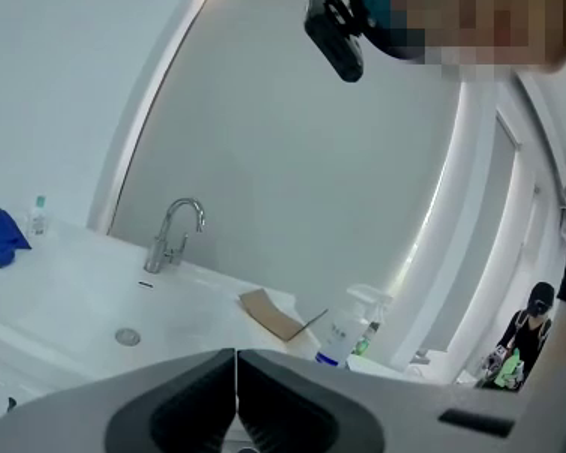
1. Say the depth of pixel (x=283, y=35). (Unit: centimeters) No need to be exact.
86 cm from the camera.
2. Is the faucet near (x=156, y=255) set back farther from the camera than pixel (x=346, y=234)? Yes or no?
no
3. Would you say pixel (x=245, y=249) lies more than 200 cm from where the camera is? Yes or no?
no
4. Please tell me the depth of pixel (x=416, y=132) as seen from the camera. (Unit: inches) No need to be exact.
Close to 47 in.
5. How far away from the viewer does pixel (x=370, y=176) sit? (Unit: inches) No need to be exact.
Somewhere near 44 in.
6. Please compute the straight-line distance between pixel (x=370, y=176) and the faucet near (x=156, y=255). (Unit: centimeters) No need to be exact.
Around 102 cm, point to point.
